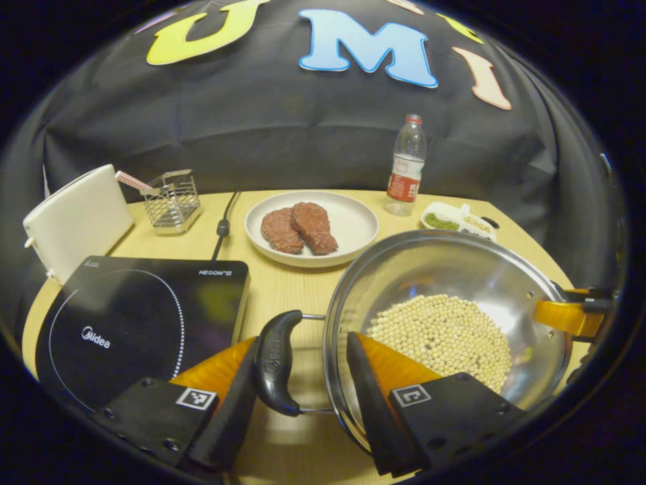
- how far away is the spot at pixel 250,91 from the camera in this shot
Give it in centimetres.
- 34.2 cm
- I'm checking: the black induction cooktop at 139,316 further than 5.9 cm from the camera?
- yes
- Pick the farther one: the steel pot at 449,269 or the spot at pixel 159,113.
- the spot at pixel 159,113
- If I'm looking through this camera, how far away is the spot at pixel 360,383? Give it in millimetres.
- 92 mm
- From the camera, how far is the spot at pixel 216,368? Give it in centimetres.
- 8.7 cm
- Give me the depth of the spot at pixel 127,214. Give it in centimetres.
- 31.7 cm
